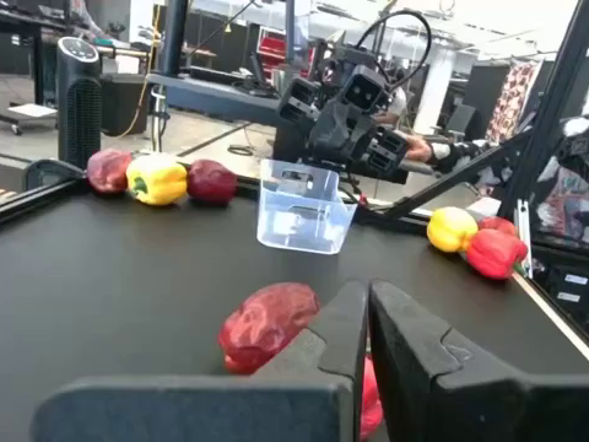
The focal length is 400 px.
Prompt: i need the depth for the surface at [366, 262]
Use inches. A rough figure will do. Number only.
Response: 23

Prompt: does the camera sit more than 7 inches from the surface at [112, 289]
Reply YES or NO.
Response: YES

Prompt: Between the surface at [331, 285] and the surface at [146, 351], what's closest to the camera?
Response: surface at [146, 351]

